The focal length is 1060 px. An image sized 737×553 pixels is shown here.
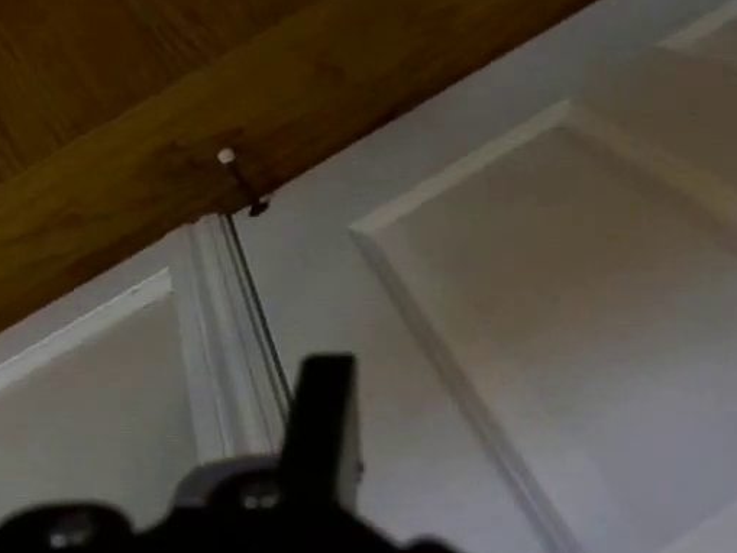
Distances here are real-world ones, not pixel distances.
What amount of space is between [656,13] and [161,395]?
64.0 centimetres

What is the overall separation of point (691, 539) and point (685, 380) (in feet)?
0.407

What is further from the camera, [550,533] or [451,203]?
[451,203]

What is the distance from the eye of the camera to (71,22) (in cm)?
111.9

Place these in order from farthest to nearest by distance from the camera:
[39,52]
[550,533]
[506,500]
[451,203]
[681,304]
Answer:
[39,52], [451,203], [681,304], [506,500], [550,533]

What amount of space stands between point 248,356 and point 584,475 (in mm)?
373

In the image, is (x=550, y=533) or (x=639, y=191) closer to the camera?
(x=550, y=533)

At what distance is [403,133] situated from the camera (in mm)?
1179

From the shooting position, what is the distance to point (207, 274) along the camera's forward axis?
3.510ft

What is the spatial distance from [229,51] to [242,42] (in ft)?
0.055

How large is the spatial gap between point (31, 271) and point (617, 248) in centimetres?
70.3

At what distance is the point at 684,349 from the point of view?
2.084 ft

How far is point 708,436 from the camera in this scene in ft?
1.845

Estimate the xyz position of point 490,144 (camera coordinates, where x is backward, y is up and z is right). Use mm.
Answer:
(-1042, 130, 121)

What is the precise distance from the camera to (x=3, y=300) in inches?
47.54

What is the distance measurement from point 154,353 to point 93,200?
10.48 inches

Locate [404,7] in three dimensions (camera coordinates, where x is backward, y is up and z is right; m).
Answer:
(-1.190, 0.298, 0.042)

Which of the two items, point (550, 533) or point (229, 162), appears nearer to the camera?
point (550, 533)

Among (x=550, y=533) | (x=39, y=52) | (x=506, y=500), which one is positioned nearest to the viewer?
(x=550, y=533)

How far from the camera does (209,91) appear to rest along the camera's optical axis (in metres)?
1.176

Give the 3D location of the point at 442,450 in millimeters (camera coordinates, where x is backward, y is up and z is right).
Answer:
(-671, -111, 48)

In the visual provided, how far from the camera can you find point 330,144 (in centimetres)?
122.5

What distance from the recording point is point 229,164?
1194 mm
